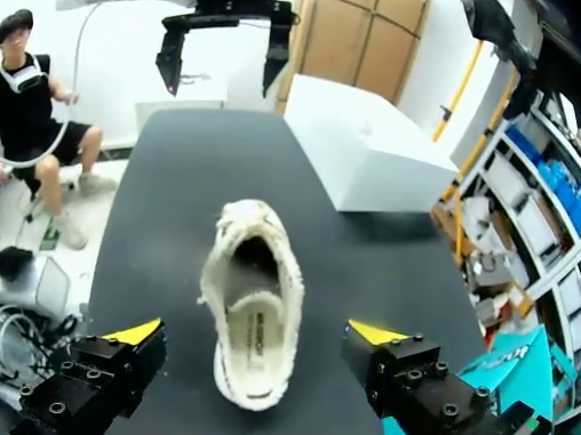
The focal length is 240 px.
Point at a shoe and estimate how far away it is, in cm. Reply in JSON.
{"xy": [252, 289], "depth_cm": 22.8}
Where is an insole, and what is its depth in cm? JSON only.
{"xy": [254, 327], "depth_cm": 24.8}
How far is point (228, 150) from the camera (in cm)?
48.7
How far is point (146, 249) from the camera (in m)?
0.315
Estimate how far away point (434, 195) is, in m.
0.437
